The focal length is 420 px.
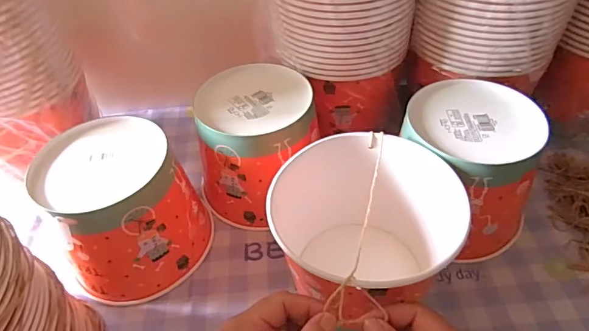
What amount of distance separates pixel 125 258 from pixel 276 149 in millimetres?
180

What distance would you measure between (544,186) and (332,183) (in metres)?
0.29

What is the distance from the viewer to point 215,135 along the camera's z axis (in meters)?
0.43

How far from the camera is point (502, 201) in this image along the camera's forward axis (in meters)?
0.41

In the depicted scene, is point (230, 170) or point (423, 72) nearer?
point (230, 170)

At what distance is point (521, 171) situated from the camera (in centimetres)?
38.7

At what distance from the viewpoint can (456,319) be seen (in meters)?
0.42

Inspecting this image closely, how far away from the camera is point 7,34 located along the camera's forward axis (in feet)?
1.36

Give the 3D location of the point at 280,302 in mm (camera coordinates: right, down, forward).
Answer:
(-10, 97, 301)

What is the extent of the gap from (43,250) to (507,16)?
0.59 metres

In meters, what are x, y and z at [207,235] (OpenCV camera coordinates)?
(-0.101, 0.081, 0.491)

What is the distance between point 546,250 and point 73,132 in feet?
1.71

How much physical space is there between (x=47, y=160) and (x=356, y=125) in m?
0.35

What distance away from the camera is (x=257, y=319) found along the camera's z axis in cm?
29.0

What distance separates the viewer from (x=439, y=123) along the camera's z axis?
1.419 ft

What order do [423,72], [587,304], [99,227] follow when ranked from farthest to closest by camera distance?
[423,72]
[587,304]
[99,227]

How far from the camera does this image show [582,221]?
468 millimetres

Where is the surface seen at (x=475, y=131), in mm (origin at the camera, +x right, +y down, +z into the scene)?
(179, -34, 420)

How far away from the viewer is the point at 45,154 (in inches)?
16.50

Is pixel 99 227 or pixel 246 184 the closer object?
pixel 99 227

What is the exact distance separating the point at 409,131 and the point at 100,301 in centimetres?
36.7

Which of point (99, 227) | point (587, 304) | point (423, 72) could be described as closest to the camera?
point (99, 227)

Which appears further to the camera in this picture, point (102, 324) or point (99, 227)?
point (102, 324)
